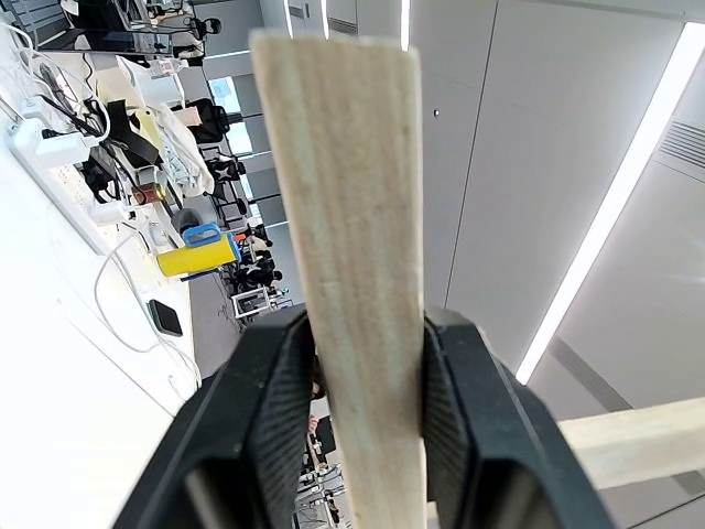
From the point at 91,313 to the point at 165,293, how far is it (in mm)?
383

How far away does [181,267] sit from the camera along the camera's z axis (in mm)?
937

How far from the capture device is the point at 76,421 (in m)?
0.408

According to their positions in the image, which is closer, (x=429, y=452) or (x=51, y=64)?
(x=429, y=452)

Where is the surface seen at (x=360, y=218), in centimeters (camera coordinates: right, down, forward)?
(0.0, -1.4, 6.6)

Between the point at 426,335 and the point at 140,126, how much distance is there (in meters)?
1.316

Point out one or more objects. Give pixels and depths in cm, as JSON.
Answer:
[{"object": "board", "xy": [359, 277], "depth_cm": 7.0}]

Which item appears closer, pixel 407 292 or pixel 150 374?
pixel 407 292

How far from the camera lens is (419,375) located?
0.077 metres

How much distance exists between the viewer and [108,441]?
0.455 meters

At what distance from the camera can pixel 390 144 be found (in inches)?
2.44

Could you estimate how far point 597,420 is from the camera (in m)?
0.107

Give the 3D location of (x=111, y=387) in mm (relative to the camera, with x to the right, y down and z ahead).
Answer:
(-377, 149, 508)

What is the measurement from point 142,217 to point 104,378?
570 millimetres

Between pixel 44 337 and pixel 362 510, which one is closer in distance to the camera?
pixel 362 510

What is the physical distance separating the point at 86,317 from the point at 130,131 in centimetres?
61.3

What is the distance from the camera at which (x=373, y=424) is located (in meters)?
0.084

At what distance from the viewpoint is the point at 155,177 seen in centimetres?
97.5
